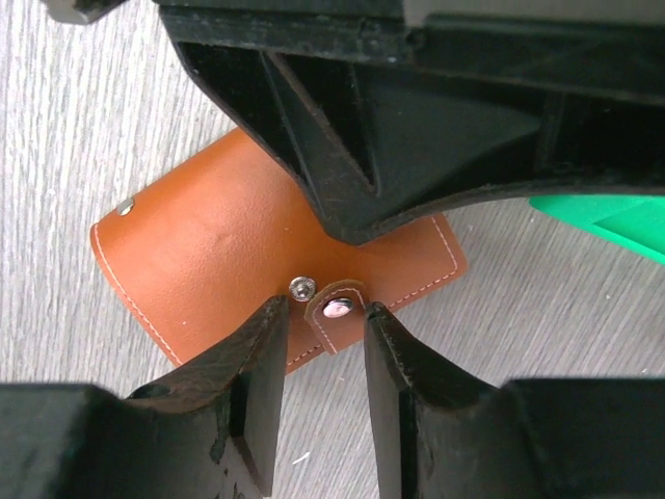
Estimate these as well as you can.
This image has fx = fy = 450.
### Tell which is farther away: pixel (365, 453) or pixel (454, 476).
Pixel (365, 453)

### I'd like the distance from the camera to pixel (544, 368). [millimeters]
194 mm

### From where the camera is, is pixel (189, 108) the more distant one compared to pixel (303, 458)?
No

